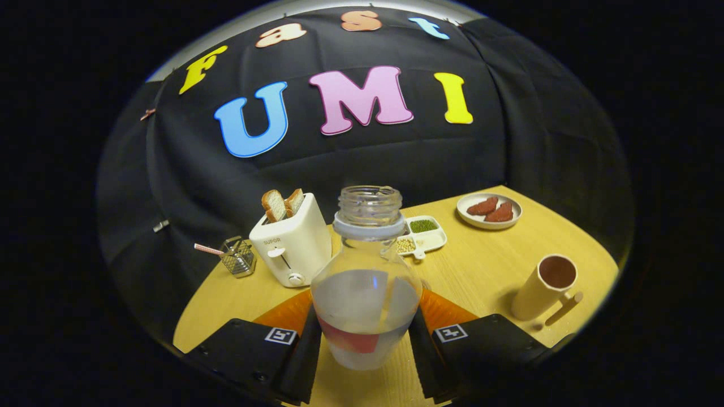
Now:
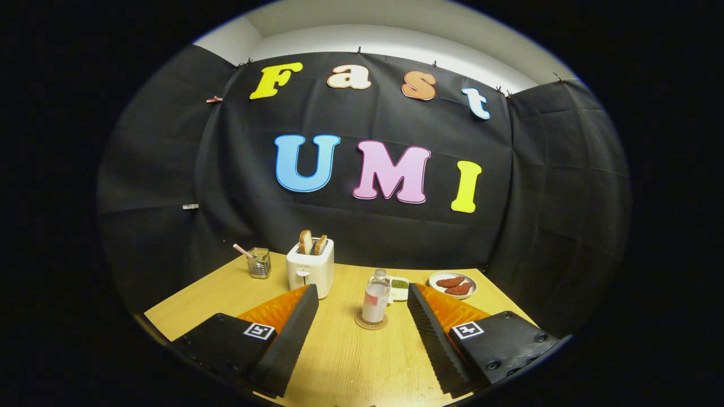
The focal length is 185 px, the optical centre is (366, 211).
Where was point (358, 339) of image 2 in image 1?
hidden
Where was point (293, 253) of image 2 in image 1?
[259, 227]
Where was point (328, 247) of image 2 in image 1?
[305, 203]
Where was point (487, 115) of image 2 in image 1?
[446, 36]
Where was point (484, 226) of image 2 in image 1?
[489, 137]
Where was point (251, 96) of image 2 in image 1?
[180, 91]
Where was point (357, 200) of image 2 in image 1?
[330, 138]
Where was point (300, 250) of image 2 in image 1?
[268, 220]
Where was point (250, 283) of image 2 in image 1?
[237, 285]
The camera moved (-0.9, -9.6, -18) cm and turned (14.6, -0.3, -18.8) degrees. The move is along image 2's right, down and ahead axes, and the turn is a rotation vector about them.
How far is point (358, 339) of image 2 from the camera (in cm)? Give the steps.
Match in image 1: hidden, so can't triangulate
Estimated depth: about 33.3 cm
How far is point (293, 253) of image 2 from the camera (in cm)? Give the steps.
Match in image 1: (259, 227)
Lens distortion: too large to triangulate
Estimated depth: about 48.3 cm
